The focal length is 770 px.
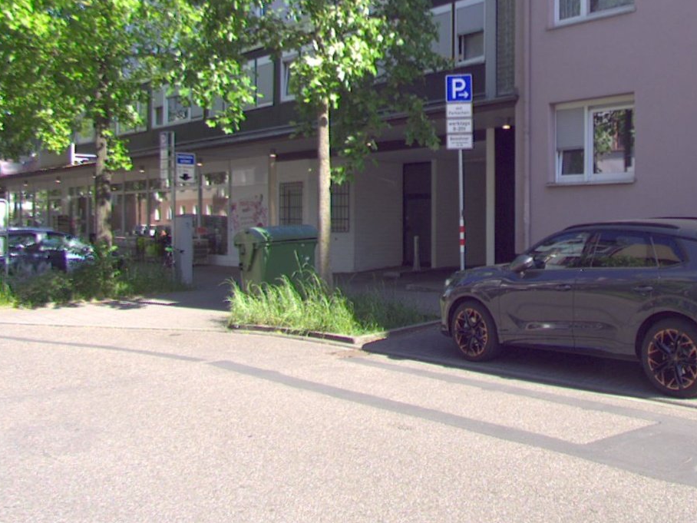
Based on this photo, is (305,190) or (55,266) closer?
(55,266)

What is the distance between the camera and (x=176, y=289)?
60.9 feet

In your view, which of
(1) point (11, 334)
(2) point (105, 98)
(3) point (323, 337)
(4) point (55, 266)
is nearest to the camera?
(3) point (323, 337)

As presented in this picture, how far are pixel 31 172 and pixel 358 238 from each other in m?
19.3

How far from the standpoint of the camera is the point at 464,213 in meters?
23.0

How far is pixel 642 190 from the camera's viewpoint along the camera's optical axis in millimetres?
11598

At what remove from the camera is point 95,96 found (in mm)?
19008

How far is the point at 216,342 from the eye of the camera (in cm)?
1174

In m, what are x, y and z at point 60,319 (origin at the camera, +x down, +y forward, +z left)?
(0.97, 15.02, 5.07)

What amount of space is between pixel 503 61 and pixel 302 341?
865 cm

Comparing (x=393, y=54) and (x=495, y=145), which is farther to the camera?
(x=495, y=145)

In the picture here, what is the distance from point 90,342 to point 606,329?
7834 mm

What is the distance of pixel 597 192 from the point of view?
40.4ft

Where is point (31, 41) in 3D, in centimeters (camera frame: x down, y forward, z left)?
(-398, 1517, 576)

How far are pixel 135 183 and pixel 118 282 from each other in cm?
1446

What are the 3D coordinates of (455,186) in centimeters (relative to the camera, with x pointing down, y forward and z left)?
(-220, 2277, -322)

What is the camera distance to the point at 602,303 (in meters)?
7.25

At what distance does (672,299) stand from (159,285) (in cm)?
1375

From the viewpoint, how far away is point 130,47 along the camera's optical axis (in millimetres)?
17361

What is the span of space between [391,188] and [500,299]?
50.6 feet

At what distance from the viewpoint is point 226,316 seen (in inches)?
562

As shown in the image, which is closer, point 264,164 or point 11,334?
point 11,334

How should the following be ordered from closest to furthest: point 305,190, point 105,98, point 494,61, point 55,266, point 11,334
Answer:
point 11,334 < point 494,61 < point 105,98 < point 55,266 < point 305,190
